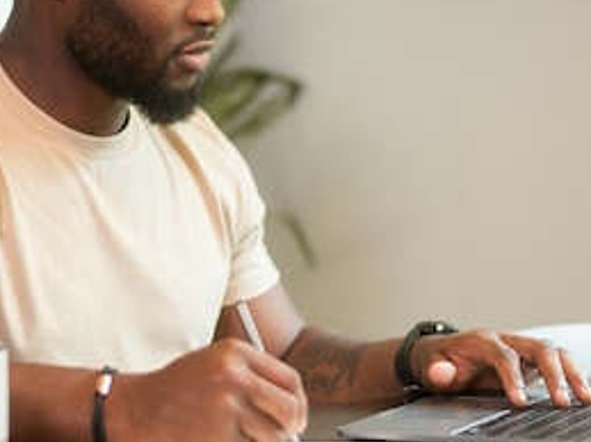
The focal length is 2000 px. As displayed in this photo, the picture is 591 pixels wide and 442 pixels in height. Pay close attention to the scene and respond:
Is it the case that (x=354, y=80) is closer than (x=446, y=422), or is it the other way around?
(x=446, y=422)

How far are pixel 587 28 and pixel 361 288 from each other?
0.83 metres

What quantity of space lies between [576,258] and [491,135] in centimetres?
31

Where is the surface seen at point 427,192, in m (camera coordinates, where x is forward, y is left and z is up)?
(3.87, -0.26, 0.06)

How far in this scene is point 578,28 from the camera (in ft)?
11.5

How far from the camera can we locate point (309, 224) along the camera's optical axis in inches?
166

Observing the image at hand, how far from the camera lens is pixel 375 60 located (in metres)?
3.99

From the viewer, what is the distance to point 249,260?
2.35 metres

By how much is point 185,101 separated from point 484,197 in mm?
1656

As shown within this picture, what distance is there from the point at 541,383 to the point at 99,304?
466 millimetres

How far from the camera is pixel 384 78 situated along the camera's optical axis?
3970mm

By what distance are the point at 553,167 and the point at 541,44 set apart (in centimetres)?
22

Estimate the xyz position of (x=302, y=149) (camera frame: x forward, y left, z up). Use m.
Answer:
(4.21, -0.01, 0.15)

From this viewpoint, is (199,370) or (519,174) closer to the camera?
(199,370)

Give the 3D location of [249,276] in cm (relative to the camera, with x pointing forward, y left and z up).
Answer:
(234, 5, -7)

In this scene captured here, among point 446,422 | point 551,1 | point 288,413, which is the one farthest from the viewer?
point 551,1

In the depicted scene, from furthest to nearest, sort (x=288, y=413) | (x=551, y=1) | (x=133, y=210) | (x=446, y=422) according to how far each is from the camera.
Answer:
(x=551, y=1), (x=133, y=210), (x=446, y=422), (x=288, y=413)

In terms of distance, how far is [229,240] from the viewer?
2.31 meters

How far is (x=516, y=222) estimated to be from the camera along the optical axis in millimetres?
3667

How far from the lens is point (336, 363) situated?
2164 millimetres

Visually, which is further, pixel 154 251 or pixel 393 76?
pixel 393 76

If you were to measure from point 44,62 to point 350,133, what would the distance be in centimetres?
199

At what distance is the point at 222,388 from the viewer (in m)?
1.52
